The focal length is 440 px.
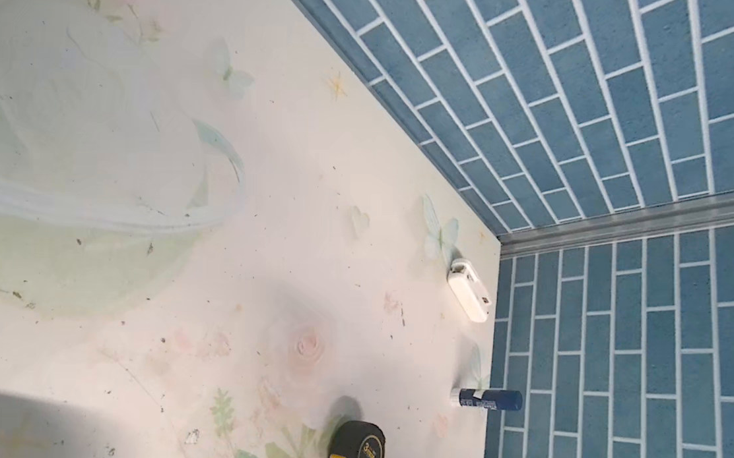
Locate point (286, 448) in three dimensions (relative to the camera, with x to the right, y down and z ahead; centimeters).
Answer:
(-7.6, 19.4, 38.5)

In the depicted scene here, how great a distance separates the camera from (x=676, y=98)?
576 mm

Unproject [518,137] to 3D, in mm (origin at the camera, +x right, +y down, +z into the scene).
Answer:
(208, -110, 669)

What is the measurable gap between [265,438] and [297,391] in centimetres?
5.4

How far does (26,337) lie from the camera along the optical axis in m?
0.244

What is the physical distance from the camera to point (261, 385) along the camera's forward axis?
37.3cm

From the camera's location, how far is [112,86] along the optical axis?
0.318 m

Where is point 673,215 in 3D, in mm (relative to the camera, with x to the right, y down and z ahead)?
(466, -11, 729)

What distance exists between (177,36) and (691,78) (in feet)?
1.744

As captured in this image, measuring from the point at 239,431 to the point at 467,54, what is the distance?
46.0cm

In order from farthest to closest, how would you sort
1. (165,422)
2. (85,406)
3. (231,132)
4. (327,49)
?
1. (327,49)
2. (231,132)
3. (165,422)
4. (85,406)

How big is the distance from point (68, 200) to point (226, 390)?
0.173 metres

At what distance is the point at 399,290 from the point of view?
0.575 meters

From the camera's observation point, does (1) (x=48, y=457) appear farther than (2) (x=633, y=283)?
No

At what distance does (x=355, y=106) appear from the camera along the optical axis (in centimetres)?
55.1

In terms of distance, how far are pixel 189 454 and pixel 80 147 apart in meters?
0.216

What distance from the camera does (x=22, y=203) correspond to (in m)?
0.258

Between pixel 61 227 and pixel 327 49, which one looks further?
pixel 327 49

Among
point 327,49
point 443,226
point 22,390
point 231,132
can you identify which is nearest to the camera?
point 22,390

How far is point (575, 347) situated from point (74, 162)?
0.723m

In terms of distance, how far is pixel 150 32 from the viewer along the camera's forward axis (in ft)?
1.149

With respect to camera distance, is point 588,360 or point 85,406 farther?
point 588,360

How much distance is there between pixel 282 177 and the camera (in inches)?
17.17
